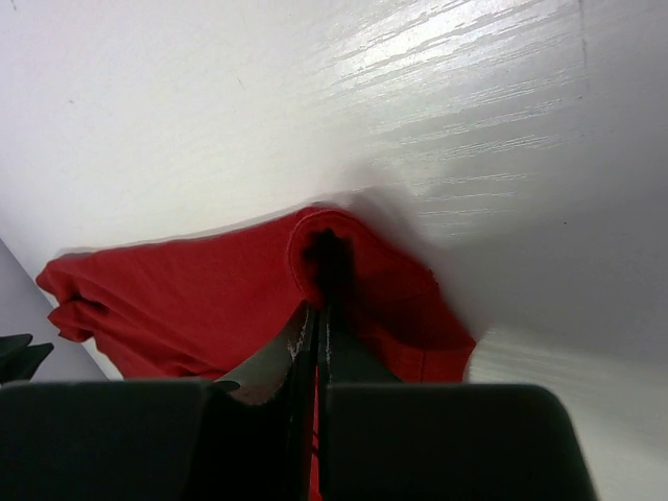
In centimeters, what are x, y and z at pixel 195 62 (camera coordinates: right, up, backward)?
(-5.1, 6.9, -14.8)

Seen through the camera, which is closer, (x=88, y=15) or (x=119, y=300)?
(x=88, y=15)

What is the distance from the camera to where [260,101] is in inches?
5.46

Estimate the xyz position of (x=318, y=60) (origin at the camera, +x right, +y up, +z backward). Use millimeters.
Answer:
(-5, 54, -115)

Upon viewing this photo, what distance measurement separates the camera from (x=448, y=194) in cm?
11.3

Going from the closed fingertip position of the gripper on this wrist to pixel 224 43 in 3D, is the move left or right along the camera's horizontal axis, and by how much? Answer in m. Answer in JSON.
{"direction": "left", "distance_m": 0.031}

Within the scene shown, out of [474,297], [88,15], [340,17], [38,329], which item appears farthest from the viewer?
[38,329]

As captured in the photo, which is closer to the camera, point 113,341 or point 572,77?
point 572,77

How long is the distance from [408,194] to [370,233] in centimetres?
1.9

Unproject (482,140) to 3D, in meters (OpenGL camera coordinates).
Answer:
(0.035, 0.027, -0.099)

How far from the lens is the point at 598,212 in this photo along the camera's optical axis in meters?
0.092

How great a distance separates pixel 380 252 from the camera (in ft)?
0.427

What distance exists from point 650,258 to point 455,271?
0.049 metres

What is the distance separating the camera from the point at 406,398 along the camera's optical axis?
0.109ft

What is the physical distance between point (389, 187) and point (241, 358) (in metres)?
0.177

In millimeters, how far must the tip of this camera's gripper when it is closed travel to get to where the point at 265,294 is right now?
57

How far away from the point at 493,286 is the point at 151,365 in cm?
34.6

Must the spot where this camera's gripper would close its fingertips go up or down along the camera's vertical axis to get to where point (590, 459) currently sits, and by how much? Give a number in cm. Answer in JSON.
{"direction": "down", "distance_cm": 4.8}

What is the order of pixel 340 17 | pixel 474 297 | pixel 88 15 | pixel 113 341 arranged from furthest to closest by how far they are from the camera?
pixel 113 341, pixel 88 15, pixel 474 297, pixel 340 17

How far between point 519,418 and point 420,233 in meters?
0.097

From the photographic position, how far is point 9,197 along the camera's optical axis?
48.0 centimetres

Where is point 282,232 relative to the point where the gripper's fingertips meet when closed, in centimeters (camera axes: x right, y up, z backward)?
(-1.6, 2.8, -1.8)

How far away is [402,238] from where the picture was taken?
13.1 cm

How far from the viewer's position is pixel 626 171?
0.275 ft

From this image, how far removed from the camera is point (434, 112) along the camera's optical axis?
0.103 metres

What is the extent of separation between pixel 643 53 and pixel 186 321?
27.8 centimetres
